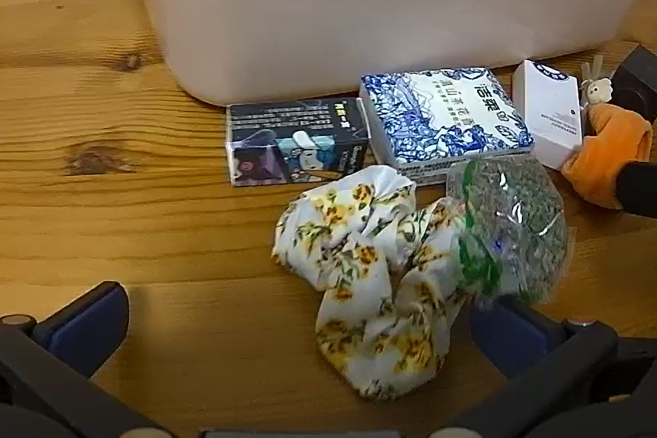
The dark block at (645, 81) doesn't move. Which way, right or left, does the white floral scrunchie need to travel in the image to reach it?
right

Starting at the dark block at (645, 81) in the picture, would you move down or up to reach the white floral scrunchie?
down

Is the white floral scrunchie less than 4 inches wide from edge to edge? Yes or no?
yes

